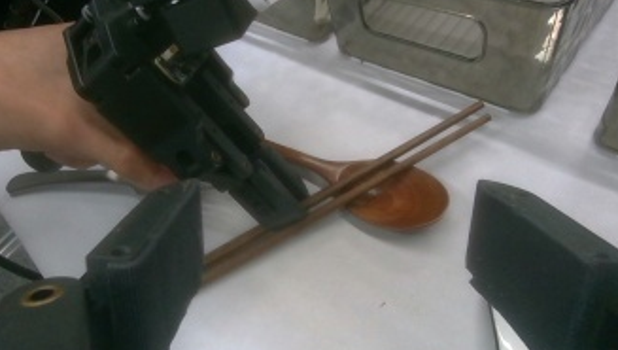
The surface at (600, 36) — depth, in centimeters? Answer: 27
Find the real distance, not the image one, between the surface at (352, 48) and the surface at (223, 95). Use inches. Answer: 5
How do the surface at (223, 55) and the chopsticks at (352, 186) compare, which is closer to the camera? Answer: chopsticks at (352, 186)
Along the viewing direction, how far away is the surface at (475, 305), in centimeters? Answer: 20
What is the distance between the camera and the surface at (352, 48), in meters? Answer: 0.30
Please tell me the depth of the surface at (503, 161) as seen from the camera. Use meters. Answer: 0.24
